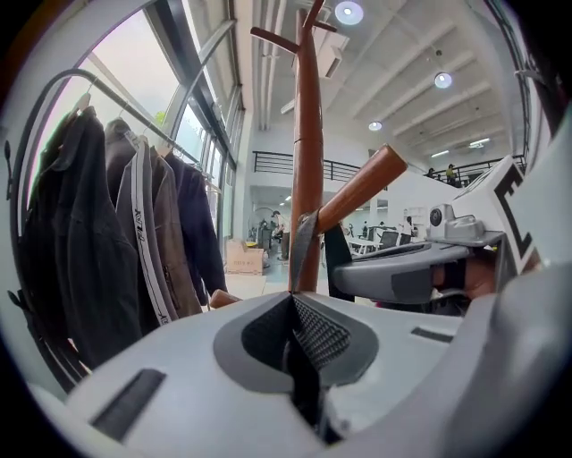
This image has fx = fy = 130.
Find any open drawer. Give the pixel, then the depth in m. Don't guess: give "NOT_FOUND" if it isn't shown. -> NOT_FOUND
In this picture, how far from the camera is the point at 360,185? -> 0.085 m
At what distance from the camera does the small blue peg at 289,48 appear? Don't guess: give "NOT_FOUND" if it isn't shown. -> NOT_FOUND
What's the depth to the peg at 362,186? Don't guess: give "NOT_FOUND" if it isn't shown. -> 0.084 m
